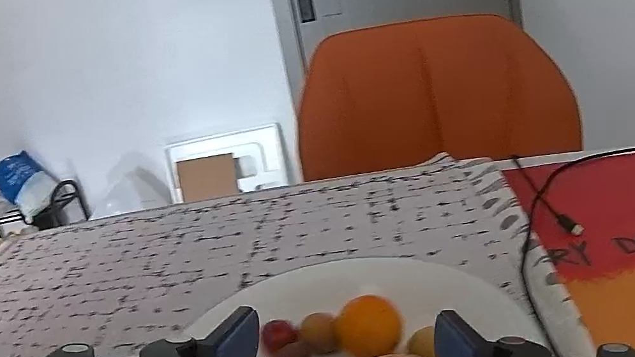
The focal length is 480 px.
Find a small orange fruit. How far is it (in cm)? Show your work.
Pixel: (367, 325)
Opposite edges: (336, 335), (400, 317)
Size in pixels = sqrt((400 - 336)^2 + (335 - 317)^2) = 66 px
True size ≈ 3.7 cm
Distance from the camera = focal length * true size / size in pixels = 480 * 3.7 / 66 = 26.9 cm
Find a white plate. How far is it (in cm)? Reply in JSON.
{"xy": [420, 288], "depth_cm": 28.3}
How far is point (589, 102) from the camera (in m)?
1.213
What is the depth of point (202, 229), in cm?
49.2
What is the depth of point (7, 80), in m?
1.671
